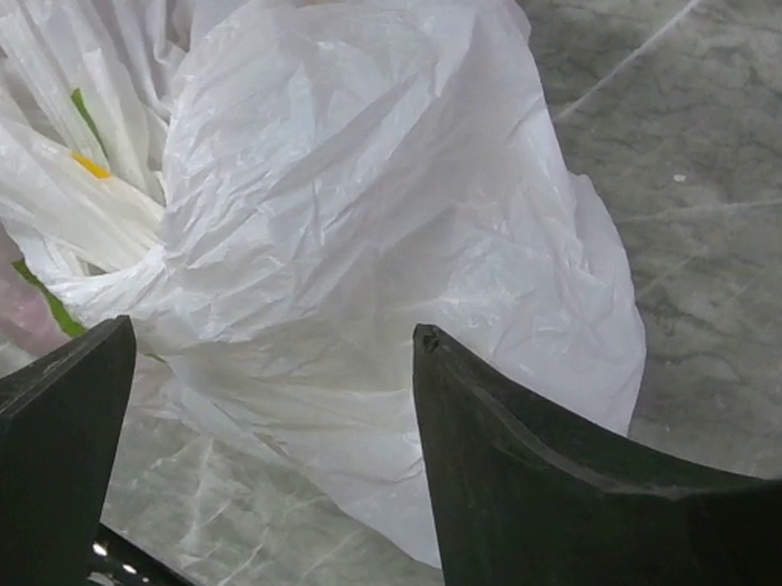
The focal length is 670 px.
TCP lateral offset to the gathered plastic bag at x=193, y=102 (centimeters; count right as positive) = -1.6
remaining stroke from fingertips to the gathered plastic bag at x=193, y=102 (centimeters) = 3.6
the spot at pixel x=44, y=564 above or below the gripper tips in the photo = below
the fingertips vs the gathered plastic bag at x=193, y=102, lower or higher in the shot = lower
